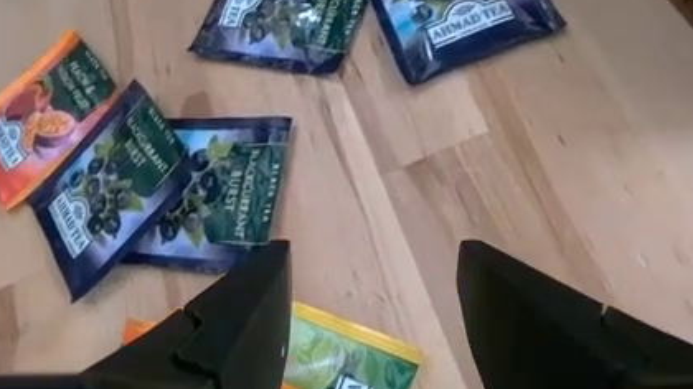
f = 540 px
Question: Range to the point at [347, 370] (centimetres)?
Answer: ~17.5 centimetres.

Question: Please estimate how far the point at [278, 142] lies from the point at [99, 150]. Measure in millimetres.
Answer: ~82 millimetres.

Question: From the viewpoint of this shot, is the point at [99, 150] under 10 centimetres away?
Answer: Nope.

